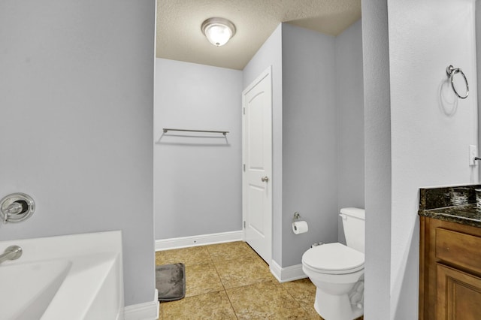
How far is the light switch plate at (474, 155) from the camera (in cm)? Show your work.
Opposite edges: (474, 145), (474, 165)
Real size ≈ 12.1 cm
Size in the image = 165 - 145 = 20 px
Focal length ≈ 210 px
Distance = focal length * real size / size in the image = 210 * 12.1 / 20 = 127.0 cm
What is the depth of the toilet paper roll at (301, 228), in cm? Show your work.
Opposite edges: (292, 227), (308, 227)
Real size ≈ 14.8 cm
Size in the image = 308 - 292 = 16 px
Distance = focal length * real size / size in the image = 210 * 14.8 / 16 = 194.2 cm
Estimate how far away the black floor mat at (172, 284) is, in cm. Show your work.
Opposite edges: (170, 263), (170, 301)
Real size ≈ 34.2 cm
Size in the image = 301 - 263 = 38 px
Distance = focal length * real size / size in the image = 210 * 34.2 / 38 = 189.0 cm
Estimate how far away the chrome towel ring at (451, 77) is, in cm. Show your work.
Opposite edges: (451, 64), (464, 99)
Real size ≈ 20.4 cm
Size in the image = sqrt((464 - 451)^2 + (99 - 64)^2) = 37 px
Distance = focal length * real size / size in the image = 210 * 20.4 / 37 = 115.8 cm
